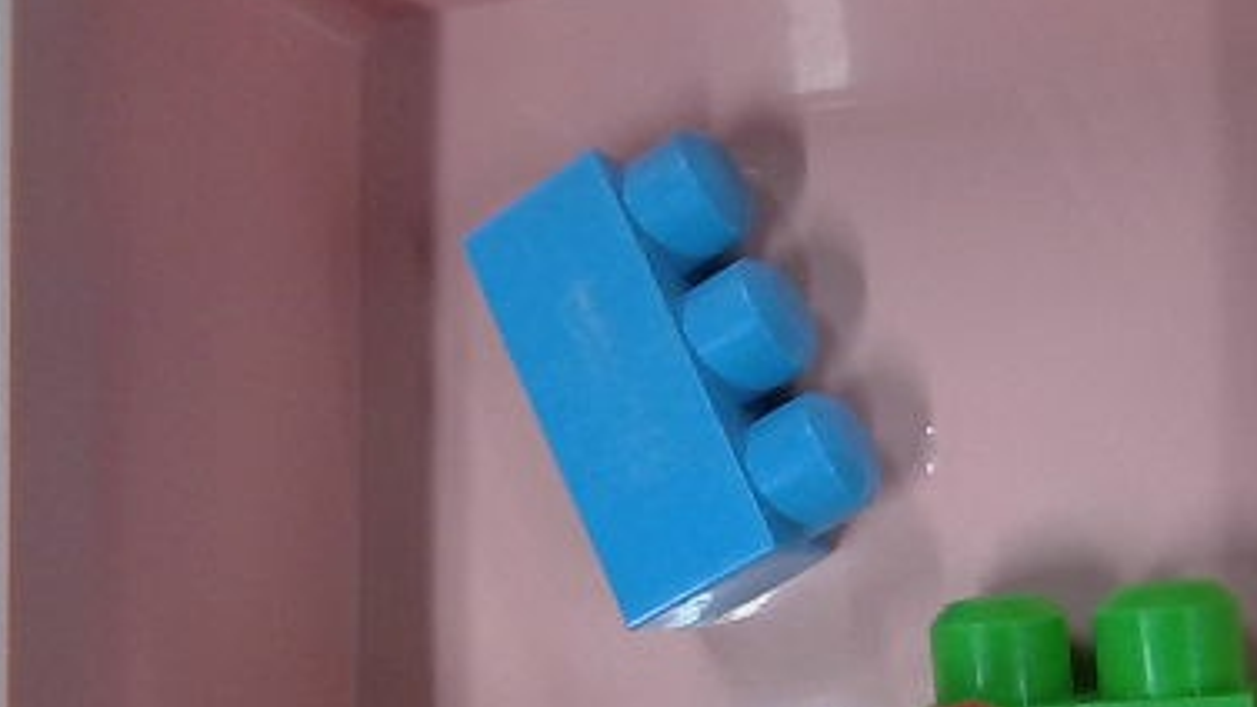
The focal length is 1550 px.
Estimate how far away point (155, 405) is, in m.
0.333
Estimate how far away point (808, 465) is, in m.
0.306
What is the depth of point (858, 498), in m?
0.312
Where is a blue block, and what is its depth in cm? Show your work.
Position in the image: (651, 348)
Opposite edges: (546, 433), (808, 317)
Size in pixels = sqrt((808 - 546)**2 + (433 - 317)**2) = 287 px
Real size ~ 6.0 cm
Distance from the camera = focal length * real size / size in pixels = 1550 * 6.0 / 287 = 32.4 cm
